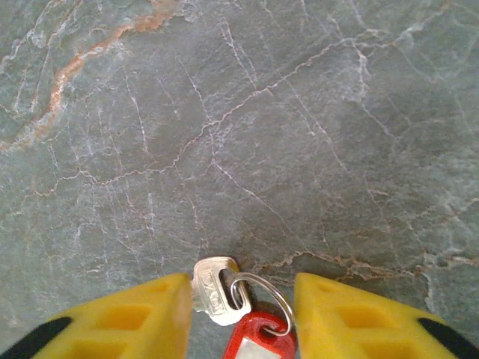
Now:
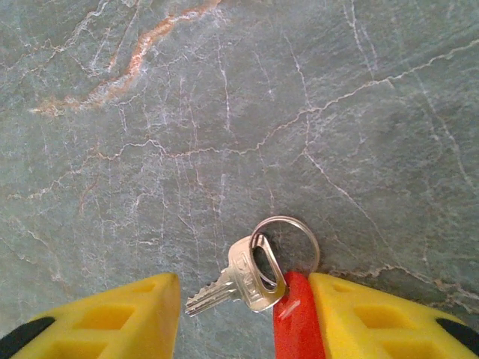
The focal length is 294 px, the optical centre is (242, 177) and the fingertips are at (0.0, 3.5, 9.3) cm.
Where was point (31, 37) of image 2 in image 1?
out of view
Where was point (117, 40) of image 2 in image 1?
[35, 80]
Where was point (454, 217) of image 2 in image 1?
[339, 199]
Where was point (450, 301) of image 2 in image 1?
[350, 273]
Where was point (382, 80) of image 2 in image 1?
[262, 89]
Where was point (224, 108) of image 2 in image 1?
[140, 132]
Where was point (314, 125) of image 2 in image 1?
[217, 136]
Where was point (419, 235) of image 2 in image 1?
[316, 221]
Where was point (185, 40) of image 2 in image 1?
[96, 74]
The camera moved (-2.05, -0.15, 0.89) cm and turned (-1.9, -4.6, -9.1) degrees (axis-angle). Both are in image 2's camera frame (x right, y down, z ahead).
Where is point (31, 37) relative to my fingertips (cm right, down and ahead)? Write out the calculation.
In image 1: out of view, so can't triangulate
Depth ≈ 16.9 cm
Right of the camera ≈ -12.3 cm
Down from the camera ≈ -8.1 cm
From the fingertips = (right, down, depth) - fingertips = (-12.3, -8.1, 16.9) - (0.0, 3.5, 9.3) = (-12.3, -11.6, 7.6) cm
Would the fingertips close on that exact spot? no
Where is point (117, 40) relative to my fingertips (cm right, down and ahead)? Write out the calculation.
In image 1: (35, 80)
Lens distortion: small
Without the rotation = (35, 80) rotated by (1.9, 4.6, 9.1) degrees = (84, 45)
Disparity in x = 84 - 117 = -33 px
Pixels from centre = 84 - 242 = -158 px
Depth = (focal length × move right - pixels from centre × move ahead) / disparity = (294 × (-2.05) - (-158) × 0.89) / (-33) = (-602.7 - (-140.62)) / (-33) = -462.08 / (-33) = 14.0 cm
Right of the camera = (x - centre x) × depth / focal length = (117 - 242) × 14.0 / 294 = -6.0 cm
Down from the camera = (y - centre y) × depth / focal length = (40 - 177) × 14.0 / 294 = -6.5 cm
From the fingertips = (right, down, depth) - fingertips = (-6.0, -6.5, 14.0) - (0.0, 3.5, 9.3) = (-6.0, -10.0, 4.7) cm
Would the fingertips close on that exact spot? no
